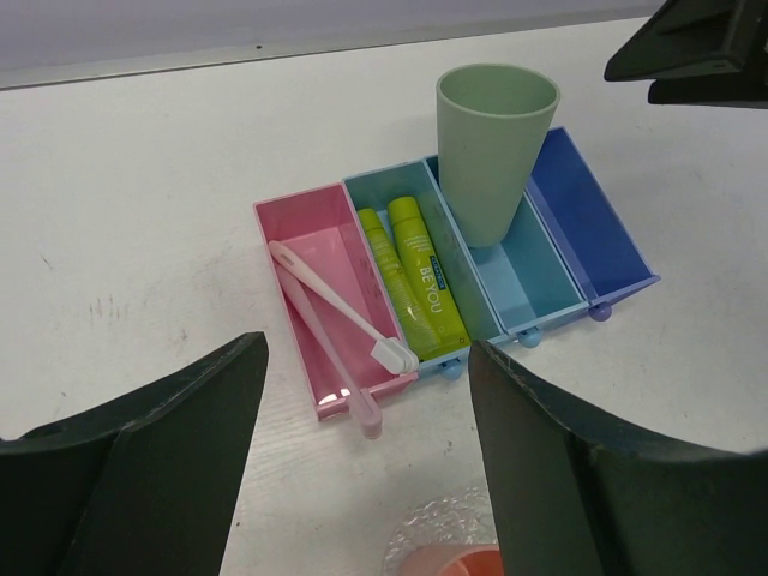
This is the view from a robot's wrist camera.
How far ahead, along the approach direction, is the pink bin located at column 313, row 221 from the gripper fingers?
A) 0.14 meters
B) 0.23 meters
C) 0.36 meters
D) 0.09 meters
Answer: B) 0.23 meters
L/R offset to the pink bin located at column 313, row 221 from the tips?
A) right by 0.06 meters
B) left by 0.06 meters
Answer: B) left by 0.06 meters
Tell me the sideways offset of the orange-pink cup located at column 436, row 558 relative to the end effector.
A) left by 0.04 meters
B) right by 0.04 meters
Answer: B) right by 0.04 meters
how far do I still have to push forward to be even with the pink toothbrush located at column 364, row 408
A) 0.09 meters
B) 0.05 meters
Answer: B) 0.05 meters
Checking: how far is the orange-pink cup located at column 436, row 558 from my camera right now?
A) 0.08 meters
B) 0.15 meters
C) 0.04 meters
D) 0.28 meters
Answer: D) 0.28 meters
